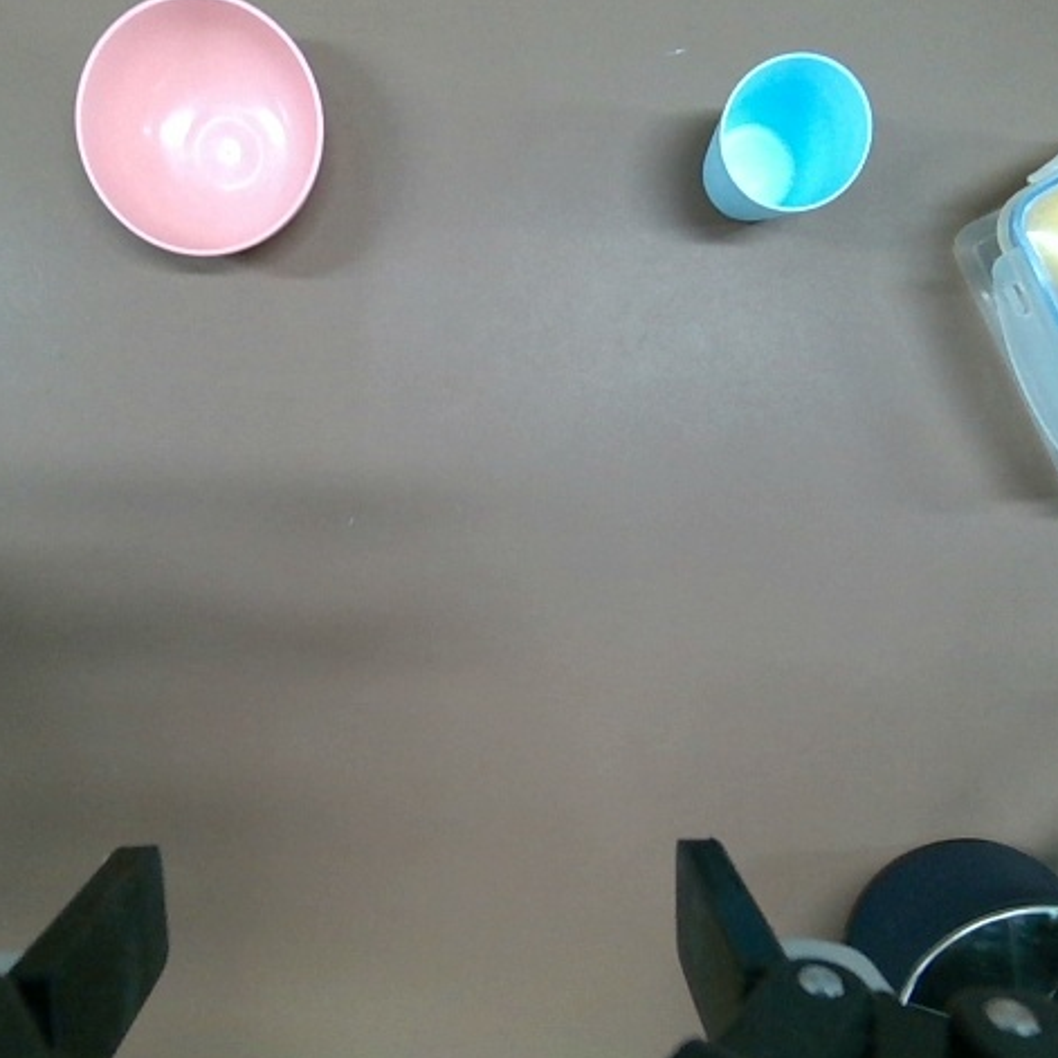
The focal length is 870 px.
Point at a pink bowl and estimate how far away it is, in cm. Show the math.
Location: (198, 104)
Opposite edges: (77, 124), (322, 124)
Apparent size = 322 − 77 = 245 px
True size ≈ 13.2 cm
Distance = focal length × true size / apparent size = 870 × 13.2 / 245 = 46.9 cm
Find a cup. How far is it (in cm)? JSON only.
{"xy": [787, 149], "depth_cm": 49.9}
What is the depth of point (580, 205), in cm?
51.5
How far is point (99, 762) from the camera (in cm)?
58.1
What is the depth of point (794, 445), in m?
0.54
